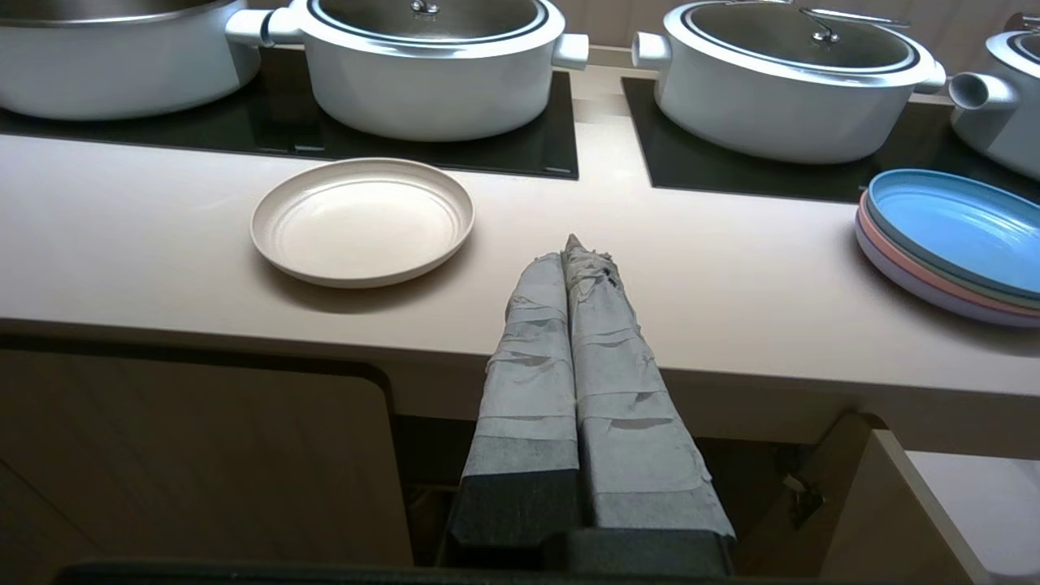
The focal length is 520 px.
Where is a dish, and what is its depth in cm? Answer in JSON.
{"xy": [363, 222], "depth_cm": 48.5}
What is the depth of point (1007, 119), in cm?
66.4
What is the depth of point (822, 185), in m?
0.621
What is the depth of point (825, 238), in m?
0.539
